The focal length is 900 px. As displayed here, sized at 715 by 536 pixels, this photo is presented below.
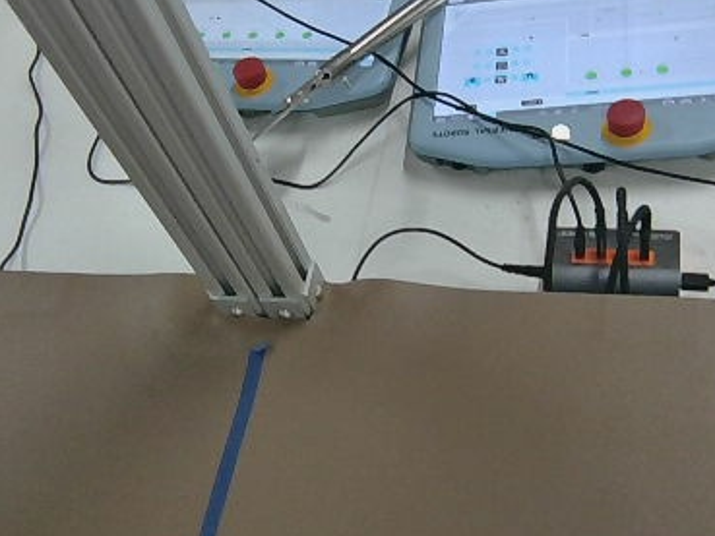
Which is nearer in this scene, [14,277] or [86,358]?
[86,358]

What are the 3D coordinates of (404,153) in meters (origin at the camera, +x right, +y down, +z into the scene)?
(0.040, -0.098, 0.764)

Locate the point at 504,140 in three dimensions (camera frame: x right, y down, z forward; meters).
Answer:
(0.116, -0.101, 0.704)

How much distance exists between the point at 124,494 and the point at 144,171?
0.647ft

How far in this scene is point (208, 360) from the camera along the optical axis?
57.2 cm

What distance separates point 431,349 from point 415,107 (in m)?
0.281

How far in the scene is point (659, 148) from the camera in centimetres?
66.3

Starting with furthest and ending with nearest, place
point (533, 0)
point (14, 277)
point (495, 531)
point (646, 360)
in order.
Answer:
point (533, 0) > point (14, 277) > point (646, 360) > point (495, 531)

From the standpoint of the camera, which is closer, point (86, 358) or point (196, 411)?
point (196, 411)

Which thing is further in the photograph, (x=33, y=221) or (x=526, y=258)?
(x=33, y=221)

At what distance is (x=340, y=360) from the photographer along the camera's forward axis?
21.58 inches

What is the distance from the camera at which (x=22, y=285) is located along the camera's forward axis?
646mm

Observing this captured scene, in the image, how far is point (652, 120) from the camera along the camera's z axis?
0.680 meters

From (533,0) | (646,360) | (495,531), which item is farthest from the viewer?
(533,0)

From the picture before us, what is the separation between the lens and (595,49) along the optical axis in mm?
740

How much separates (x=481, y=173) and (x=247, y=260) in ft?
0.903

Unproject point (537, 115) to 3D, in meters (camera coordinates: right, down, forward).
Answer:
(0.145, -0.123, 0.715)

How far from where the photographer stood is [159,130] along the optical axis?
434mm

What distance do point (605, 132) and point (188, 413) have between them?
1.233 ft

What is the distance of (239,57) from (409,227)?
0.282 m

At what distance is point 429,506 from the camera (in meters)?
0.485

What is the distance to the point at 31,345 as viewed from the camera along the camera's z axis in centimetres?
61.4

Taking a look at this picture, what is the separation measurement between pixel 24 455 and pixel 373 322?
233mm
